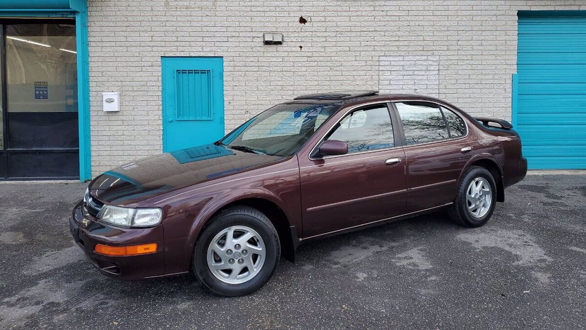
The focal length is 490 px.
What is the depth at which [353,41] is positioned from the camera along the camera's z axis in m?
8.72

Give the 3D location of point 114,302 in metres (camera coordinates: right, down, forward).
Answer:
(-1.36, 1.04, 3.73)

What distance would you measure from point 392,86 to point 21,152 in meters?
6.63

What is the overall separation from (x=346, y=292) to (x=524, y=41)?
7253mm

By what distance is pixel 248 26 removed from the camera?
857 cm

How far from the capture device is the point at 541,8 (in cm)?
880

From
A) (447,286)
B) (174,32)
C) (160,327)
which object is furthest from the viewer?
(174,32)

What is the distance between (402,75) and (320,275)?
5539mm

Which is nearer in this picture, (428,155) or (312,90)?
(428,155)

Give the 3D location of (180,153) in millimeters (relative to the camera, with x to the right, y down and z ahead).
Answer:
(-1094, -114, 4801)

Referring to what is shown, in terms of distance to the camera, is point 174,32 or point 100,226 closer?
point 100,226

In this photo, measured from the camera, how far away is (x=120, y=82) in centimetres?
851

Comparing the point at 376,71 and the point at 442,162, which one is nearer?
the point at 442,162

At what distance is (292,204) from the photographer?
4043 mm

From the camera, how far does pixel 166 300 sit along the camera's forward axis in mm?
3758

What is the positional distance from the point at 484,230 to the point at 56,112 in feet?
23.8

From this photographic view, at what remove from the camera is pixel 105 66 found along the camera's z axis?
8.45 m

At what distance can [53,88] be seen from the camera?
8680mm

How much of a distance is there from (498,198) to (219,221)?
363cm

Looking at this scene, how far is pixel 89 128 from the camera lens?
8500 mm

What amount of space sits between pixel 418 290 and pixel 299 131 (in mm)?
1738

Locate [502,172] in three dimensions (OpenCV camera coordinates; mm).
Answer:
(2406, 84, 5652)

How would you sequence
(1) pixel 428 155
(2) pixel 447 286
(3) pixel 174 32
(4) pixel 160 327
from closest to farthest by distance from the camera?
(4) pixel 160 327 → (2) pixel 447 286 → (1) pixel 428 155 → (3) pixel 174 32
